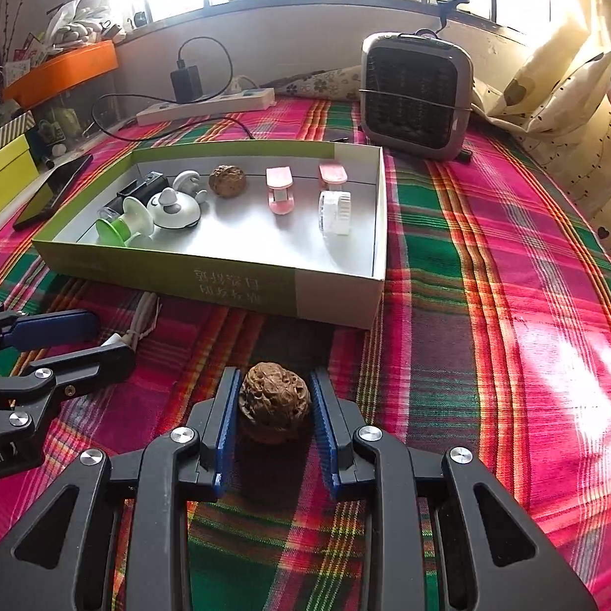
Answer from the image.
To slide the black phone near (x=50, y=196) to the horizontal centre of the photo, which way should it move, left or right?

right

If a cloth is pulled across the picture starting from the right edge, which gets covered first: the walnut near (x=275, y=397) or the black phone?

the walnut

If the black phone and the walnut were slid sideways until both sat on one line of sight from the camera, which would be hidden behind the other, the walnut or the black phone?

the black phone

